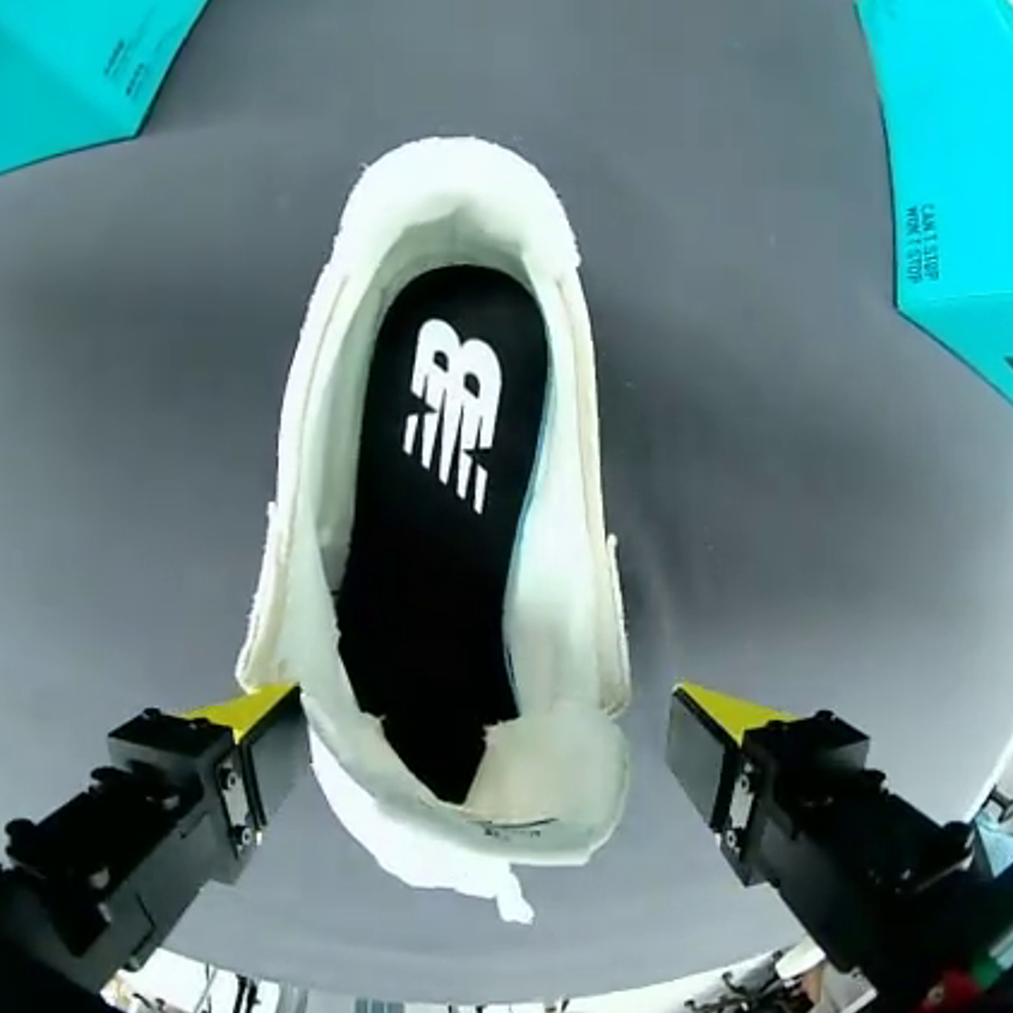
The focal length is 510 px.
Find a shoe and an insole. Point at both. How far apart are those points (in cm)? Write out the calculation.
Shoe: at (440, 613), depth: about 16.9 cm
Insole: at (462, 351), depth: about 15.1 cm
Difference in the image plane: about 8.5 cm
Depth difference = 16.9 - 15.1 = 1.8 cm
Total distance = sqrt(difference in the image plane^2 + depth difference^2) = sqrt(8.5^2 + 1.8^2) = 8.7 cm
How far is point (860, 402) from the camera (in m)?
0.217
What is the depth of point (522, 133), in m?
0.174
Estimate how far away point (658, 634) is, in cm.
23.1
